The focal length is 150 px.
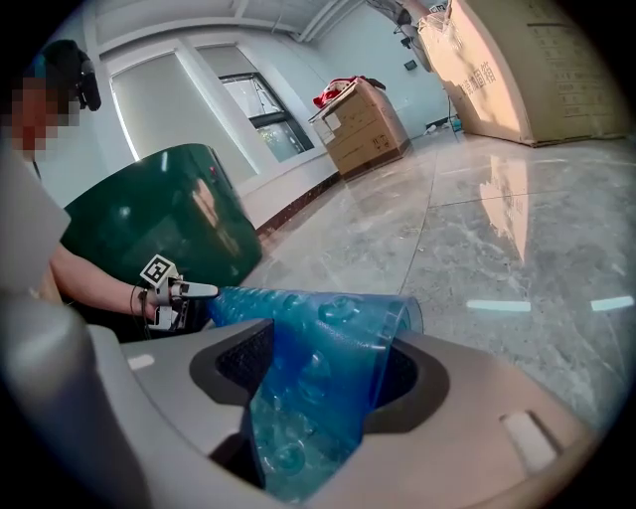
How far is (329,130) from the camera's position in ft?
2.828

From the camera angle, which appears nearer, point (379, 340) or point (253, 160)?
point (379, 340)

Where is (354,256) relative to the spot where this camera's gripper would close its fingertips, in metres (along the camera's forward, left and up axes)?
(0.149, -0.067, 0.039)

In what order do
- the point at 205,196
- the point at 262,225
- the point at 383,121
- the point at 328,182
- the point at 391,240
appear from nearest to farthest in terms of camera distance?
the point at 391,240, the point at 205,196, the point at 383,121, the point at 262,225, the point at 328,182

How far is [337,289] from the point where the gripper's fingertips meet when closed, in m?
0.111

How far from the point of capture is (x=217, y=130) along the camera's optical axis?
98.7 centimetres

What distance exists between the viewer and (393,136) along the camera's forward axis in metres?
0.702

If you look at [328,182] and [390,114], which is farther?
[328,182]

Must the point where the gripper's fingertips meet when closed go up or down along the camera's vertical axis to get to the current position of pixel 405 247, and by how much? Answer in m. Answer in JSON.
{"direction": "up", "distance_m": 0.056}

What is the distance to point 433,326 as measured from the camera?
0.101m

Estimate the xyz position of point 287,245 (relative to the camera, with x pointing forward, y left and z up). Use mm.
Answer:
(577, 122, 15)

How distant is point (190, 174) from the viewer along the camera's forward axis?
372 millimetres

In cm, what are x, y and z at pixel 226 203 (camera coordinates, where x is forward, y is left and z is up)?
(48.3, 33.5, 16.5)

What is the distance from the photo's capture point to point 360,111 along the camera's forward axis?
0.683 metres

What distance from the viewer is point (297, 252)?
44.4cm

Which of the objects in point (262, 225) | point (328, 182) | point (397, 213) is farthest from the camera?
point (328, 182)

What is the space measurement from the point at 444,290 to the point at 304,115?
6.709 feet

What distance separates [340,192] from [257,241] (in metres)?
0.545

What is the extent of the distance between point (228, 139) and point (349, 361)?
5.419 feet

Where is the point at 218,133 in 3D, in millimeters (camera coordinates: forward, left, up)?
(996, 897, 1024)

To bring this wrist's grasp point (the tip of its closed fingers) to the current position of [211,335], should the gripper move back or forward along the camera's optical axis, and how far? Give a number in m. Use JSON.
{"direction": "back", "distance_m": 0.042}

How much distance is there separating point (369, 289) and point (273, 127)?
2133 millimetres

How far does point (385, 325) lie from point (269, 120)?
2.088m

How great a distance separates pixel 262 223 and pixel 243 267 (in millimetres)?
591

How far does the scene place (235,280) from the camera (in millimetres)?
487

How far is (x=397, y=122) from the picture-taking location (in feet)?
2.937

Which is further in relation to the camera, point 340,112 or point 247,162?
point 247,162
